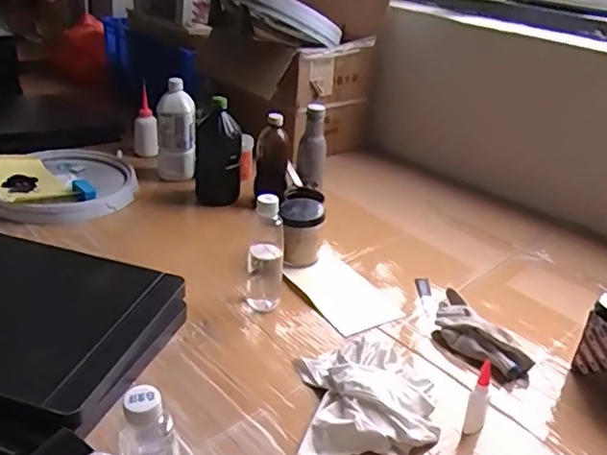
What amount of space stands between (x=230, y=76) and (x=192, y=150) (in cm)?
29.8

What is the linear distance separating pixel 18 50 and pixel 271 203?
125.6 centimetres

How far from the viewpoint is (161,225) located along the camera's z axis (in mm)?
1343

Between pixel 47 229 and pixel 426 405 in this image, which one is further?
pixel 47 229

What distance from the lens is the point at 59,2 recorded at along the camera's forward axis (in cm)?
199.3

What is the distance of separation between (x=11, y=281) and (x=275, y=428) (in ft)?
1.72

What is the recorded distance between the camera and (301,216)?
1.08m

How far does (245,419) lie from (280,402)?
0.06 meters

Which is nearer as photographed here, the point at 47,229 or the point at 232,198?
the point at 47,229

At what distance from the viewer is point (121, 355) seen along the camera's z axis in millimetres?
754

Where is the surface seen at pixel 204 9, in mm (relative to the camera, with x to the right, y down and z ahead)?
(-270, -593, 1600)

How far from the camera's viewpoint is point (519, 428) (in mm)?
795

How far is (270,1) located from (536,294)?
0.90 meters

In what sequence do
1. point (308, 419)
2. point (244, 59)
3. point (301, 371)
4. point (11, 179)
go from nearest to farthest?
1. point (308, 419)
2. point (301, 371)
3. point (11, 179)
4. point (244, 59)

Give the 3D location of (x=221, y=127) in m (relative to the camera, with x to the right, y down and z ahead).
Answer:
(-0.167, -0.204, 1.201)

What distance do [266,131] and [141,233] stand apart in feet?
1.27

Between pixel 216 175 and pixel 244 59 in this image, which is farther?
pixel 244 59

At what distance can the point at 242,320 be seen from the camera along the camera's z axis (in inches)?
37.33

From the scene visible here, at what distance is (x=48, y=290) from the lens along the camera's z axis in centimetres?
98.0

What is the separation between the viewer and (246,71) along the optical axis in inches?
57.25

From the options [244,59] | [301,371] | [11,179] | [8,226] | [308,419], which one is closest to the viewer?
[308,419]

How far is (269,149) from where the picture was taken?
1218 millimetres

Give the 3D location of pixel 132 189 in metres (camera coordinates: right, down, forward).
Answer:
(-0.361, -0.080, 1.238)
